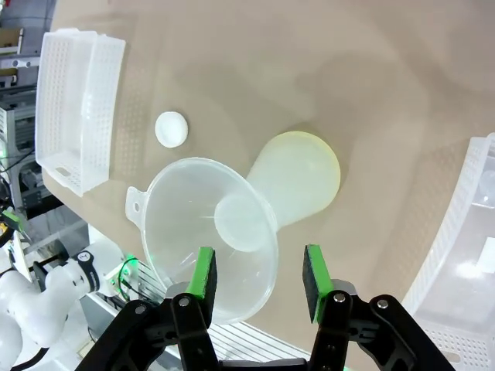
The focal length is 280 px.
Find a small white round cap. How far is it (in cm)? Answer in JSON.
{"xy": [171, 127], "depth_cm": 39.7}
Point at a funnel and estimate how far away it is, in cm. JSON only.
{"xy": [198, 204], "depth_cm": 19.4}
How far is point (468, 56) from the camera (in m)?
0.220
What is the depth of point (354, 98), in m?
0.293
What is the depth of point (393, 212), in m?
0.309
